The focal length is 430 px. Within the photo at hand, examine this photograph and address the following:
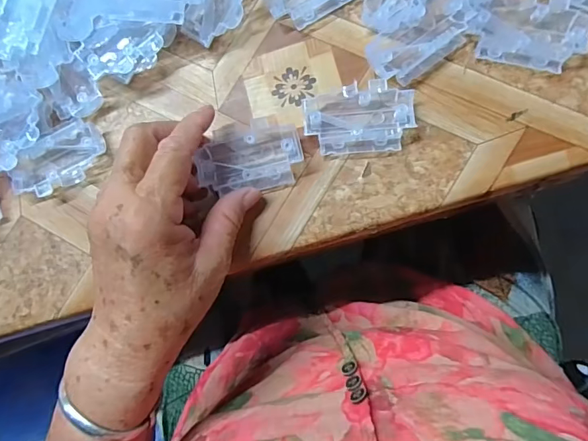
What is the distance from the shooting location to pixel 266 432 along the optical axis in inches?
10.62

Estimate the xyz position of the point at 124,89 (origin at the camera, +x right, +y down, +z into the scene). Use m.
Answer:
(-0.121, -0.094, 0.295)

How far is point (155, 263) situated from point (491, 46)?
0.240 metres

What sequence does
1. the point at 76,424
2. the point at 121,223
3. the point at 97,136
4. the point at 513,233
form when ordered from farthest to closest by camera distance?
the point at 513,233 > the point at 97,136 > the point at 76,424 > the point at 121,223

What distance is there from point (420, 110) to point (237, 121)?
12.1 centimetres

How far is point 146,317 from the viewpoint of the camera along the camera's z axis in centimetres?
22.7

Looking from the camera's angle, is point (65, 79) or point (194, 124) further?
point (65, 79)

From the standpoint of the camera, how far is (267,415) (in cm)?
28.7

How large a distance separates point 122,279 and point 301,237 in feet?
0.369

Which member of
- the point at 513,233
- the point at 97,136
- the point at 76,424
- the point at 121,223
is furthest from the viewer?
the point at 513,233

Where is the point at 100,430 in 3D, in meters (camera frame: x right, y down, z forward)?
(-0.105, 0.112, 0.244)

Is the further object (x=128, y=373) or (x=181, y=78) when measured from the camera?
(x=181, y=78)

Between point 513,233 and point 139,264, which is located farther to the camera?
point 513,233

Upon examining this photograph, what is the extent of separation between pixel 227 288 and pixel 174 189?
239 millimetres

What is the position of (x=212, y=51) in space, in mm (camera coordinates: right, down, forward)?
(-58, -120, 291)

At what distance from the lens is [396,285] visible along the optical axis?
43.7 cm

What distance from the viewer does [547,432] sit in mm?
243

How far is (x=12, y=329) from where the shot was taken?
0.302 meters

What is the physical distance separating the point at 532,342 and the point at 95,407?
0.349 metres

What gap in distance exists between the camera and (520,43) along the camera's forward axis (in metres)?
0.262

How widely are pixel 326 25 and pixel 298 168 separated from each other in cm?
9.9

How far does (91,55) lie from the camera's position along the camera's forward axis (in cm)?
27.1

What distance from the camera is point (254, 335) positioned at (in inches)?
15.82
